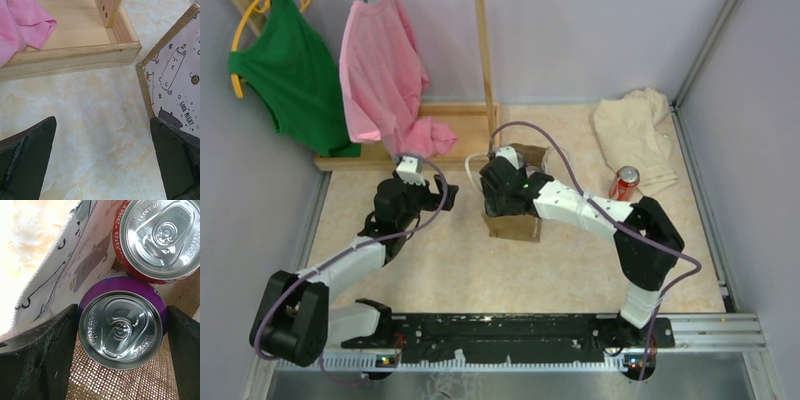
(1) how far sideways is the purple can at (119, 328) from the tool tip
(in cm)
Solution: left by 0.2 centimetres
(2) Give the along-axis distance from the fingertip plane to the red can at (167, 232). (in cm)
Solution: 1.3 centimetres
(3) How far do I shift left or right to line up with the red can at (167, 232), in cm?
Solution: right by 2.5 centimetres
